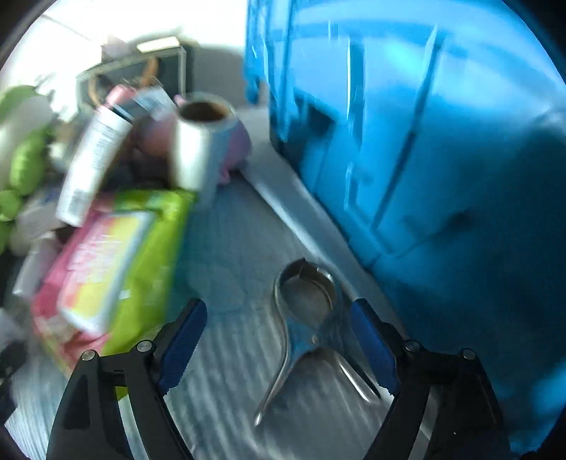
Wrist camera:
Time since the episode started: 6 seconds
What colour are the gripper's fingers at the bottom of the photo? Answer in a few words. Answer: Black or dark grey
By how much does the camera's distance to the spot at pixel (264,191) exceed its distance to the spot at (311,329)? Answer: approx. 84 mm
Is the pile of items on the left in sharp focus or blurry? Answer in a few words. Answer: It is blurry
What's the camera's distance to the spot at pixel (260,123)? Answer: approx. 376 mm
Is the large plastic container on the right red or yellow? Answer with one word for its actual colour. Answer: Blue
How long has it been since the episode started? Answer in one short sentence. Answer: It has been 6 seconds since the episode started.
